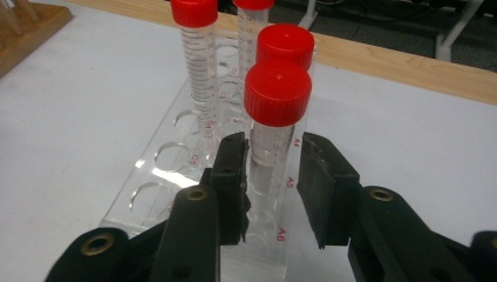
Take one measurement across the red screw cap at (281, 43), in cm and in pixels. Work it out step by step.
True size ~ 1.9 cm
Edges: (258, 40), (313, 48)
Size in the image = sqrt((313 - 258)**2 + (48 - 40)**2) = 56 px
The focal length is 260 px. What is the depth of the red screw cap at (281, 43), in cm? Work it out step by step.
Depth = focal length * true size / size in the image = 260 * 1.9 / 56 = 8.8 cm
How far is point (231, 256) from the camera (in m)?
0.081
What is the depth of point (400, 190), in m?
0.196
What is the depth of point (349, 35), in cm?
145.4
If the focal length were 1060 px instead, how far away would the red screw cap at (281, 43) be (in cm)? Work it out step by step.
Depth = focal length * true size / size in the image = 1060 * 1.9 / 56 = 36.0 cm
